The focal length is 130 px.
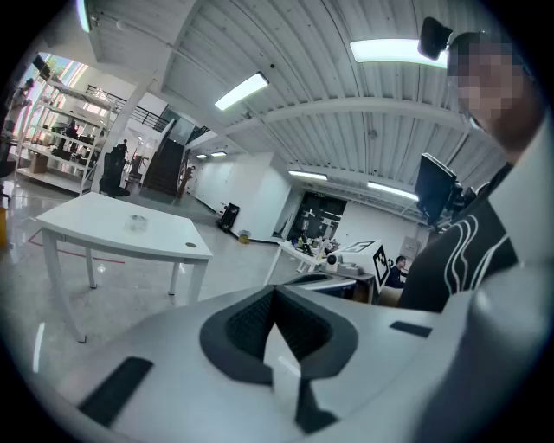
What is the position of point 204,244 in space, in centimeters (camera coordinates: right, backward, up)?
(-39.4, -65.8, -12.7)

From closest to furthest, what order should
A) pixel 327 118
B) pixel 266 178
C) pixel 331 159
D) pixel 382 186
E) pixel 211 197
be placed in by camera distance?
1. pixel 327 118
2. pixel 382 186
3. pixel 331 159
4. pixel 266 178
5. pixel 211 197

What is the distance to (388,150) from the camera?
163.8cm

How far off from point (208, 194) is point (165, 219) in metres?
4.907

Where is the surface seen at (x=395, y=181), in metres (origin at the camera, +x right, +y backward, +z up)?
(2.613, -2.230, 0.888)

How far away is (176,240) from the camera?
0.546 metres

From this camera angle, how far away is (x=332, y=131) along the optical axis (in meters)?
1.913

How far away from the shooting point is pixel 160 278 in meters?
1.074

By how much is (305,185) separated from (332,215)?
4.919 feet

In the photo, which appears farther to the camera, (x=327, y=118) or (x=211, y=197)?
(x=211, y=197)

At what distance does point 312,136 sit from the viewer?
7.534ft

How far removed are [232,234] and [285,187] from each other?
228.5 cm

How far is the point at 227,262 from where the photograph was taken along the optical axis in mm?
2194

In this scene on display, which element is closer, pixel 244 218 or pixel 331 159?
pixel 331 159

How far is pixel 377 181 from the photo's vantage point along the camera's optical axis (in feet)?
8.163

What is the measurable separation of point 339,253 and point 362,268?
0.159 ft

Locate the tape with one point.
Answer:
(135, 224)

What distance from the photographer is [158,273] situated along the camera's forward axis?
3.654ft
